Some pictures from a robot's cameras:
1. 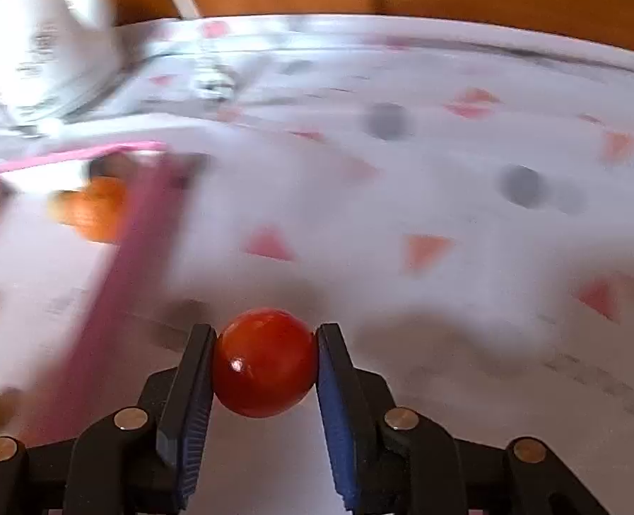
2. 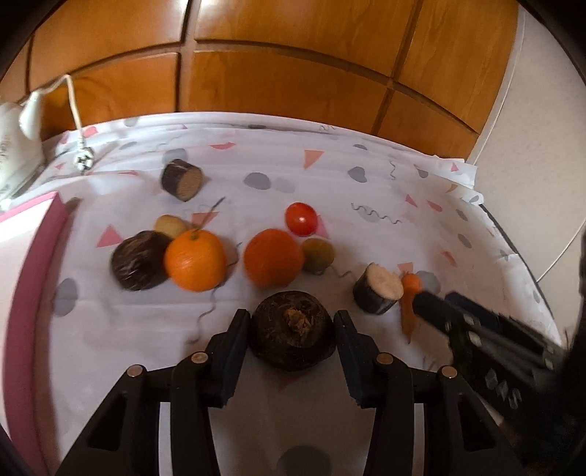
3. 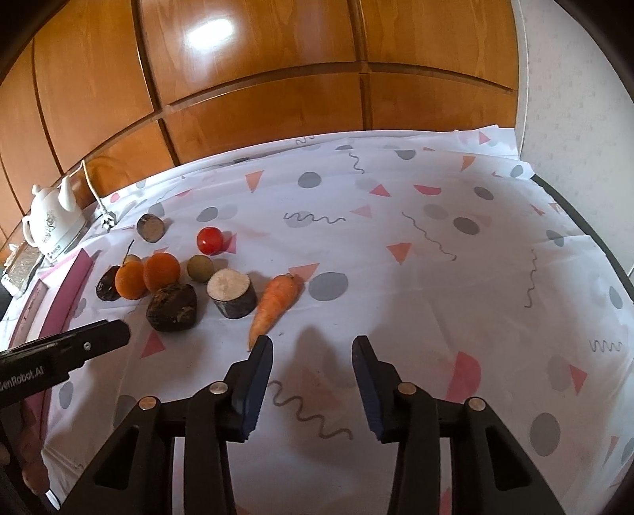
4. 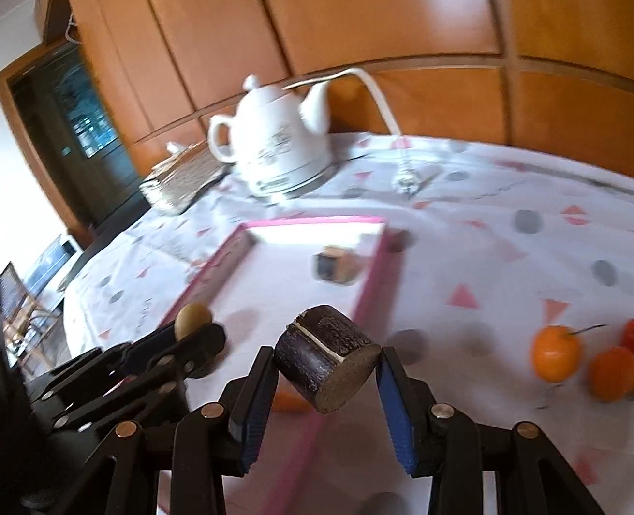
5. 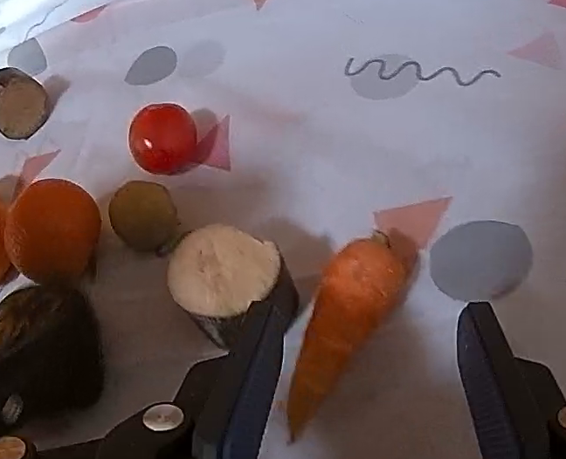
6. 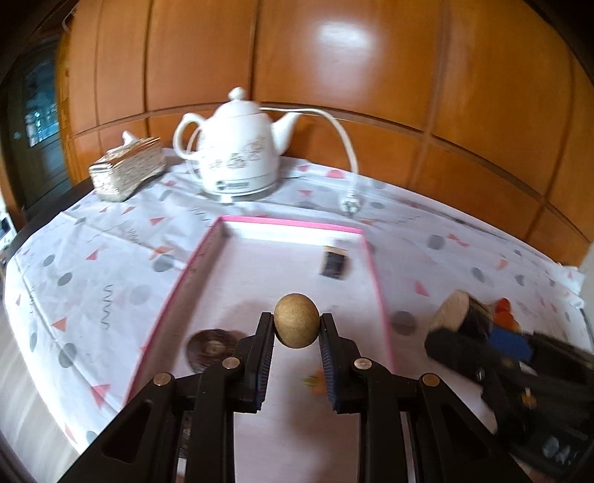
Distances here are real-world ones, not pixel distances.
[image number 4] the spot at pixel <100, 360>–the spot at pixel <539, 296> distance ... 317 mm
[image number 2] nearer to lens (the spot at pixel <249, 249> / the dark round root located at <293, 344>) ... the dark round root located at <293, 344>
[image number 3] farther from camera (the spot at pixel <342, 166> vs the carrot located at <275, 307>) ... the spot at pixel <342, 166>
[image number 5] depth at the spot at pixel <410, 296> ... 150 mm
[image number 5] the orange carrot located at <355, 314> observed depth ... 141 mm
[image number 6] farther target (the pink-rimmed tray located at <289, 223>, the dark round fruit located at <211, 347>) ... the pink-rimmed tray
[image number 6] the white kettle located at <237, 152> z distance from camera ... 317 mm
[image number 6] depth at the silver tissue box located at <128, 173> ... 363 mm
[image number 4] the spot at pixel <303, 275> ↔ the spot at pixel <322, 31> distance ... 398 mm
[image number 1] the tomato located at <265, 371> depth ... 108 mm
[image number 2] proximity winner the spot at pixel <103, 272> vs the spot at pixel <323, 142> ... the spot at pixel <103, 272>
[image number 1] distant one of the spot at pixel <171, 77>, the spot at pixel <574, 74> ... the spot at pixel <171, 77>
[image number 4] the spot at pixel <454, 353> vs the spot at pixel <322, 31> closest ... the spot at pixel <454, 353>
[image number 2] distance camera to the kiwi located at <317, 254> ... 158 mm
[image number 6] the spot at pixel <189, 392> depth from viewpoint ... 64 mm
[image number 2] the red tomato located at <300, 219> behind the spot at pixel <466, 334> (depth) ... 98 mm
